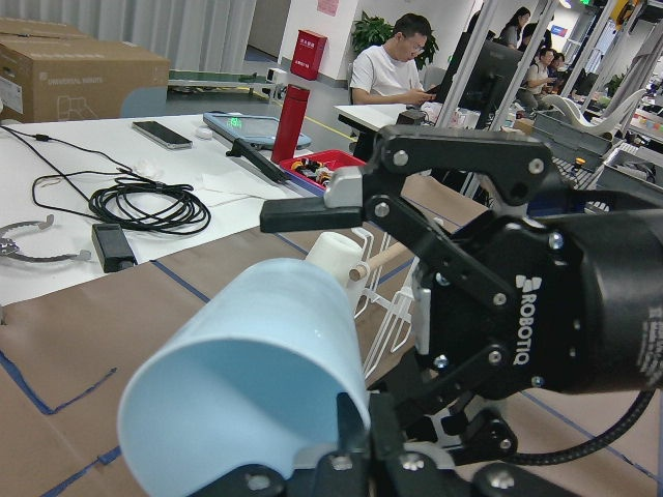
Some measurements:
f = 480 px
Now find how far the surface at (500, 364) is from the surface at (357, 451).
8.7 cm.
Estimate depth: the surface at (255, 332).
13.6 cm.
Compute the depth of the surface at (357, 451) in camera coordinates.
12.0 cm.
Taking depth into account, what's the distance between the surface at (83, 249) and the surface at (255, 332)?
77.2 cm.
